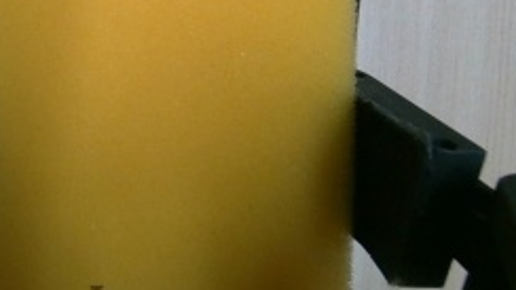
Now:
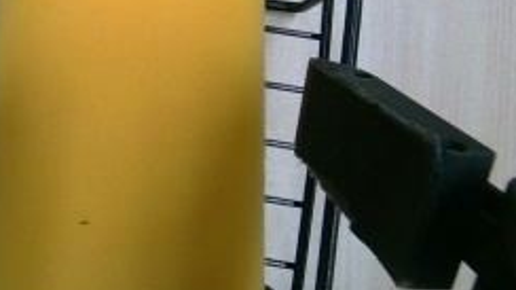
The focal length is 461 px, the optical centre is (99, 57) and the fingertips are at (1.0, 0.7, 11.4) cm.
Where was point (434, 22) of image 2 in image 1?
[431, 21]
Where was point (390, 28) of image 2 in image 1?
[385, 25]
